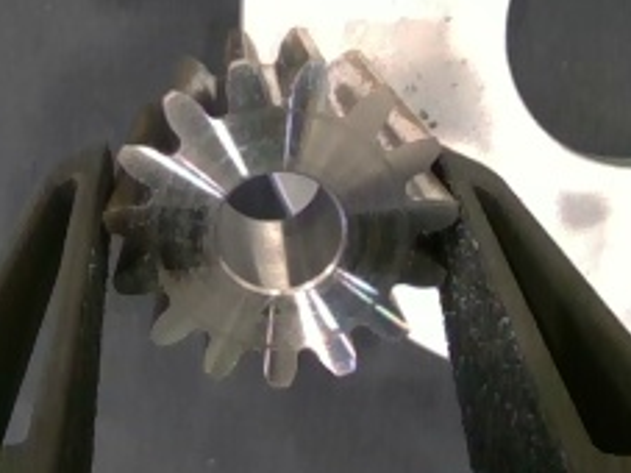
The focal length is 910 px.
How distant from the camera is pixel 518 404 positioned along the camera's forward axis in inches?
3.67

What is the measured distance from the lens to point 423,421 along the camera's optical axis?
193mm

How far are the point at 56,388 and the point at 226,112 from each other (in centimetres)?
4.8

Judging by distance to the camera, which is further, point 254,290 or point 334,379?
point 334,379

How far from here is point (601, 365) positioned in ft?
0.312

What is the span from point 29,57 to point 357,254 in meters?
0.079

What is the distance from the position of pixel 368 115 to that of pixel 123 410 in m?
0.102

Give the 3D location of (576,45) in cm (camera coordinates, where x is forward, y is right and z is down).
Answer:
(16.6, 4.6, -3.4)

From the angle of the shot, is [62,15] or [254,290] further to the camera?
[62,15]

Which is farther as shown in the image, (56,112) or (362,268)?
(56,112)

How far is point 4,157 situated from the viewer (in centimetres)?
16.4

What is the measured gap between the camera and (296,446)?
0.630 ft

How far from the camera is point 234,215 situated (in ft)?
0.397

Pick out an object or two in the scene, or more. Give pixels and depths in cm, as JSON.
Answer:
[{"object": "smaller gear", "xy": [271, 240], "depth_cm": 12.2}]

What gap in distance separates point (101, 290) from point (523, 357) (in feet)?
0.152

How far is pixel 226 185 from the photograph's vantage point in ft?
0.360

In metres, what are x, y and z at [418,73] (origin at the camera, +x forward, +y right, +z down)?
(0.160, 0.017, -0.028)

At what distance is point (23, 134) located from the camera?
163 mm
